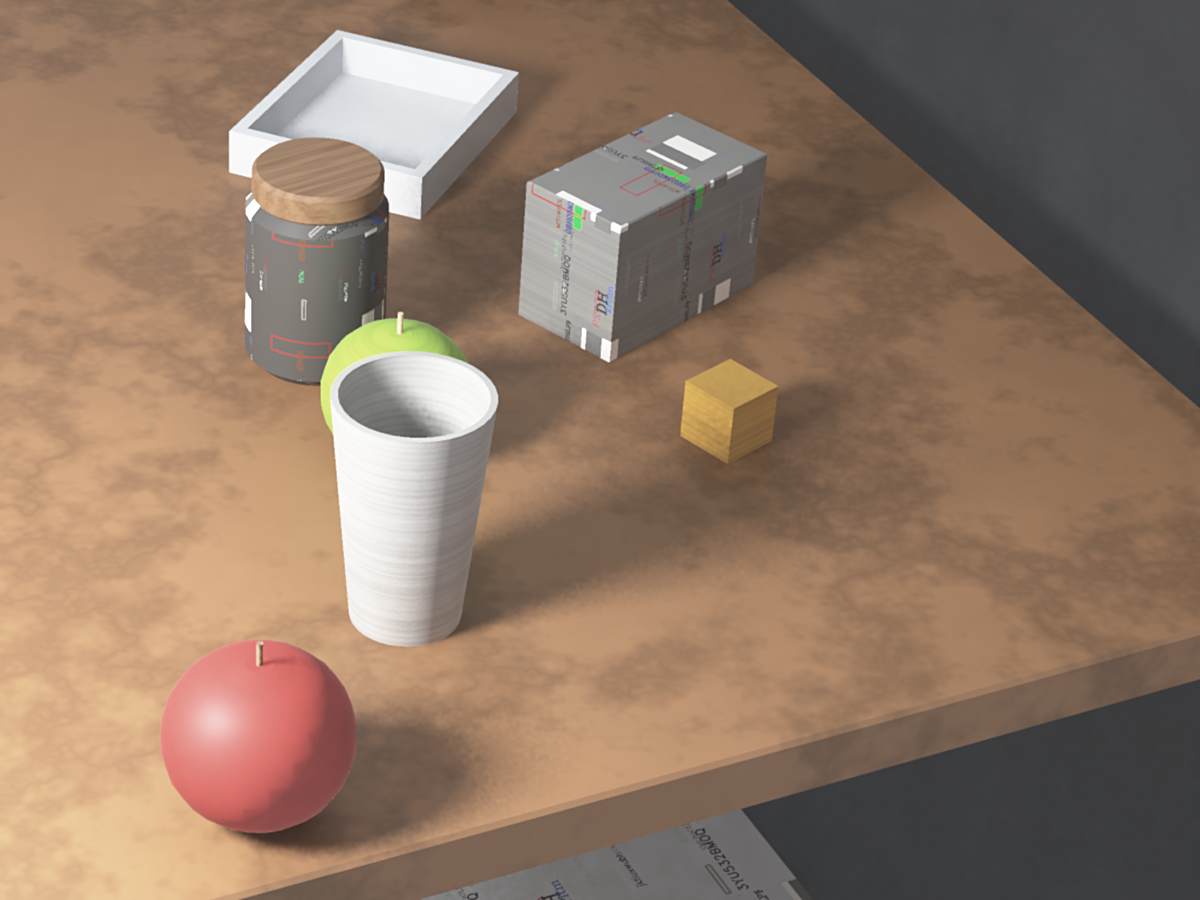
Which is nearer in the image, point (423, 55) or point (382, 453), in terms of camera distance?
point (382, 453)

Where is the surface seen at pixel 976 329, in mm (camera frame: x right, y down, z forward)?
(189, -60, 1535)

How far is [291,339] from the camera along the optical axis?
1.430 m

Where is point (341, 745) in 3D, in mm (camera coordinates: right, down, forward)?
(-98, 112, 1160)

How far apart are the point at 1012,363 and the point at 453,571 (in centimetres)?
36.8

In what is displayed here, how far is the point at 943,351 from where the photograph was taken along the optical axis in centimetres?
151.5

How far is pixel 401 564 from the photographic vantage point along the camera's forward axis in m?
1.258

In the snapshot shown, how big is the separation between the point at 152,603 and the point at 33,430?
14.4 centimetres

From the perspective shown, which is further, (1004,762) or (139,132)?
(1004,762)

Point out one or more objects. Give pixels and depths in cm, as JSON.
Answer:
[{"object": "tray", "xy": [386, 113], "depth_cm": 167.8}, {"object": "block", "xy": [728, 411], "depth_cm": 140.5}]

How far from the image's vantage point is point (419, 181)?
157.7cm

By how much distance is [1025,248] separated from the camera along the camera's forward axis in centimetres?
174.5

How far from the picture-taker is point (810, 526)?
1381 millimetres

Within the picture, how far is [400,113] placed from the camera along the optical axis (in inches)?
66.09

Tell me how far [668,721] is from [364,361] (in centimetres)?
19.4

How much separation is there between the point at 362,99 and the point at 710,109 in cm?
19.5

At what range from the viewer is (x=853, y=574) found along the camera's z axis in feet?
4.437

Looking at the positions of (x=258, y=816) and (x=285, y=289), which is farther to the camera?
(x=285, y=289)
